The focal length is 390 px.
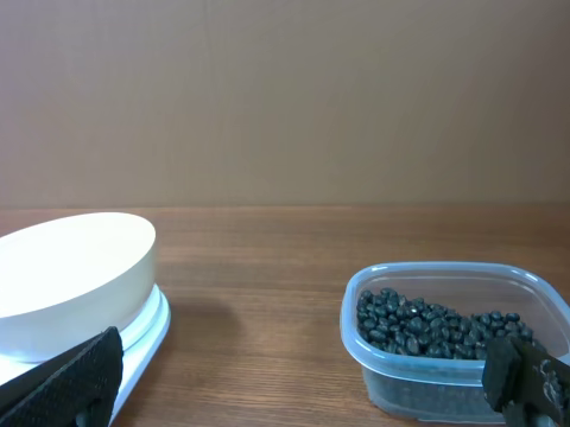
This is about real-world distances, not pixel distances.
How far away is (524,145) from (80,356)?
61.0 cm

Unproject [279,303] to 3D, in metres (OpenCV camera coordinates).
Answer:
(-0.005, 0.096, 0.413)

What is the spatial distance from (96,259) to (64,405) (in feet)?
1.19

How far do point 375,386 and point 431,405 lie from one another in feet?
0.12

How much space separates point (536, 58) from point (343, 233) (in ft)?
1.13

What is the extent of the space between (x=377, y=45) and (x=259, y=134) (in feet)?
0.71

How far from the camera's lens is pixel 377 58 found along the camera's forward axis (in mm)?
524

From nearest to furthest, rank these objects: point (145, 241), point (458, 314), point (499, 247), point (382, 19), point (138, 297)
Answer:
1. point (458, 314)
2. point (138, 297)
3. point (145, 241)
4. point (499, 247)
5. point (382, 19)

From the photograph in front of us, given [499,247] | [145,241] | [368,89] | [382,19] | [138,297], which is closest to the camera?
[138,297]

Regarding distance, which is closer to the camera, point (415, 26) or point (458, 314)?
point (458, 314)

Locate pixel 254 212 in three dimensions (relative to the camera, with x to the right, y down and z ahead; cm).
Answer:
(-4.7, -0.1, 62.7)

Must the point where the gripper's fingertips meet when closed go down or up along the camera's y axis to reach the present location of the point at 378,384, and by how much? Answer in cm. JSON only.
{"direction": "down", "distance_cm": 8.2}

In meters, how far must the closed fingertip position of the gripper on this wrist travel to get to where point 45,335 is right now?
0.26

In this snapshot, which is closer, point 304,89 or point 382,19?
point 382,19

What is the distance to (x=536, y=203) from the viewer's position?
0.56 meters

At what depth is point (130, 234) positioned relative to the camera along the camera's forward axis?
38.8 cm

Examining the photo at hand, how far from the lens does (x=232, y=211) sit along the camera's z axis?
25.20 inches

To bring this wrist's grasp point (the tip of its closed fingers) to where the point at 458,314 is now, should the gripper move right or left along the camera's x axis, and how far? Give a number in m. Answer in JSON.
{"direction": "right", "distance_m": 0.138}

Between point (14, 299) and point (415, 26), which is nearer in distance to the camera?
point (14, 299)

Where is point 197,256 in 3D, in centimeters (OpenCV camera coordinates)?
(-11.4, 5.7, 51.7)

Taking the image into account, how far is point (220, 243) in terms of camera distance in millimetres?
545

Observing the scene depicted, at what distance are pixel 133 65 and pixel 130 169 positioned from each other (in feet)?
0.57

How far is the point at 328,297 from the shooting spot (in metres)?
0.41

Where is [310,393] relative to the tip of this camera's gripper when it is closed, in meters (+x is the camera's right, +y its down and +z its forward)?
(0.015, 0.109, 0.210)

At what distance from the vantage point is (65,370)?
75 millimetres

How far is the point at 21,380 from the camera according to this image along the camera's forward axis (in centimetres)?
6.9

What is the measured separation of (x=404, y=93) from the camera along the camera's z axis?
1.762 feet
